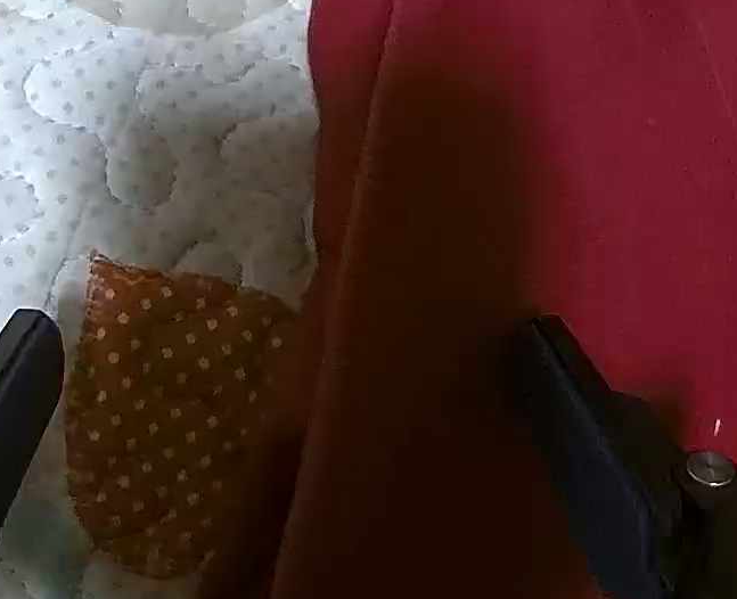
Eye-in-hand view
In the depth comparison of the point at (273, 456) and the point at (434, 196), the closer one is the point at (434, 196).
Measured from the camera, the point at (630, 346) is 137 mm away.
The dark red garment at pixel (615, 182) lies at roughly 140 mm from the camera.
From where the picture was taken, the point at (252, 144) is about 151 mm away.
